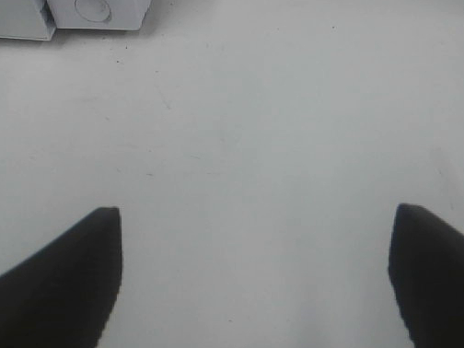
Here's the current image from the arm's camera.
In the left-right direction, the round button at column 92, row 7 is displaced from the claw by 17 cm to the left.
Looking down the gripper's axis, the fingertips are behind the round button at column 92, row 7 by 40 cm.
